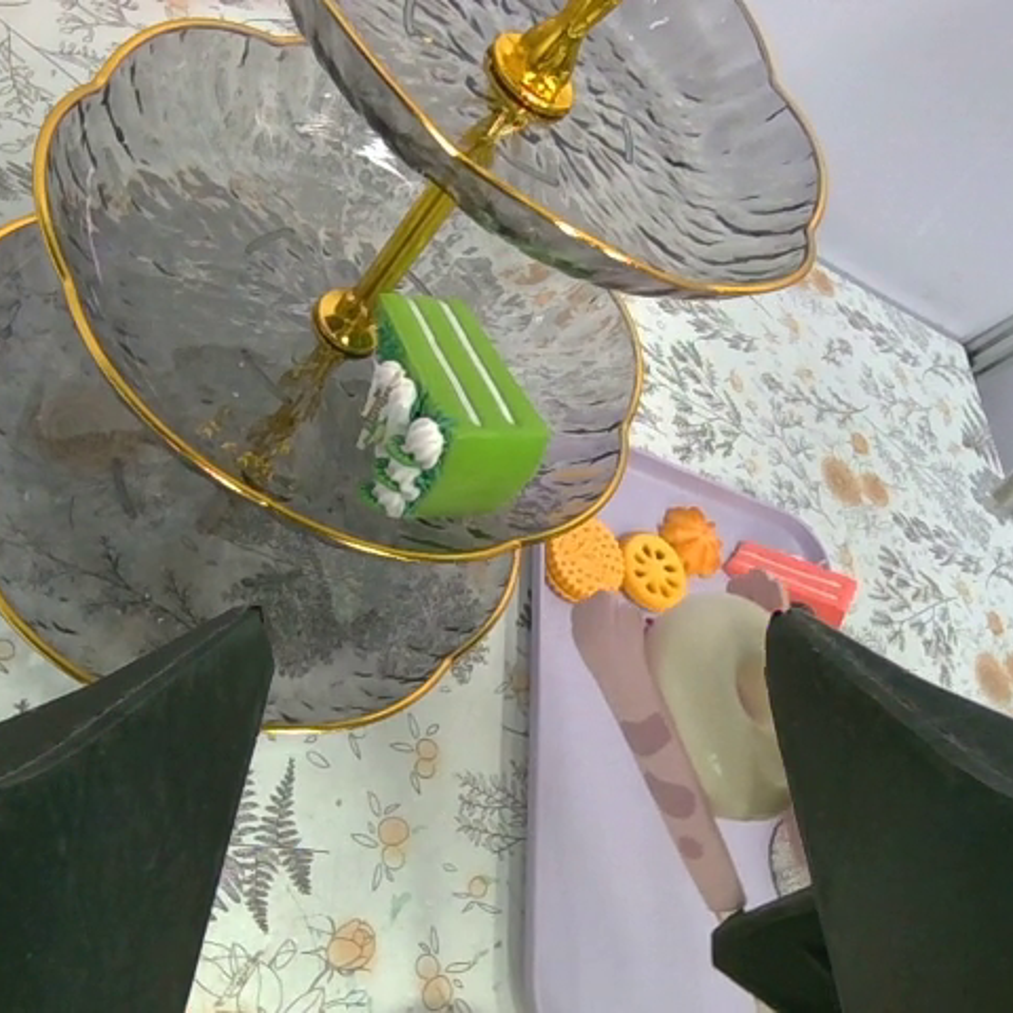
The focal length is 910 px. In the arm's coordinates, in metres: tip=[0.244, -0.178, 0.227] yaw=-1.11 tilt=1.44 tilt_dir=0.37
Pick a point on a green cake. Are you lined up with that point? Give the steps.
Green cake: at (452, 431)
Spot straight below the gripper: (173, 849)
Gap right in the picture ~ 0.015 m
Gap up in the picture ~ 0.081 m
Picture right, in the arm's axes = (cos(yaw), sin(yaw)) = (cos(-1.11), sin(-1.11)) = (0.445, -0.896)
Picture up, in the arm's axes = (-sin(yaw), cos(yaw)) = (0.896, 0.445)
Move = gap right * picture right + gap up * picture up = 0.015 * (0.445, -0.896) + 0.081 * (0.896, 0.445) = (0.079, 0.023) m
Target = tip + move = (0.244, -0.178) + (0.079, 0.023) = (0.323, -0.155) m
Distance to move = sqrt(0.079**2 + 0.023**2) = 0.082 m
Lined up (within 0.02 m)? 0.082 >= 0.02, so no
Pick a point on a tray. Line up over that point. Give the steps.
Tray: at (619, 919)
Spot straight below the gripper: (173, 849)
Gap right in the picture ~ 0.192 m
Gap up in the picture ~ -0.009 m
Picture right, in the arm's axes = (cos(yaw), sin(yaw)) = (cos(-1.11), sin(-1.11)) = (0.445, -0.896)
Picture up, in the arm's axes = (-sin(yaw), cos(yaw)) = (0.896, 0.445)
Move = gap right * picture right + gap up * picture up = 0.192 * (0.445, -0.896) + (-0.009) * (0.896, 0.445) = (0.077, -0.176) m
Target = tip + move = (0.244, -0.178) + (0.077, -0.176) = (0.321, -0.354) m
Distance to move = sqrt(0.077**2 + (-0.176)**2) = 0.192 m
Lined up to begin with (within 0.02 m)? 0.192 >= 0.02, so no
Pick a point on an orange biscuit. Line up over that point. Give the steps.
Orange biscuit: at (583, 558)
Spot straight below the gripper: (173, 849)
Gap right in the picture ~ 0.168 m
Gap up in the picture ~ 0.157 m
Picture right, in the arm's axes = (cos(yaw), sin(yaw)) = (cos(-1.11), sin(-1.11)) = (0.445, -0.896)
Picture up, in the arm's axes = (-sin(yaw), cos(yaw)) = (0.896, 0.445)
Move = gap right * picture right + gap up * picture up = 0.168 * (0.445, -0.896) + 0.157 * (0.896, 0.445) = (0.215, -0.081) m
Target = tip + move = (0.244, -0.178) + (0.215, -0.081) = (0.459, -0.259) m
Distance to move = sqrt(0.215**2 + (-0.081)**2) = 0.230 m
Lined up to begin with (within 0.02 m)? 0.230 >= 0.02, so no
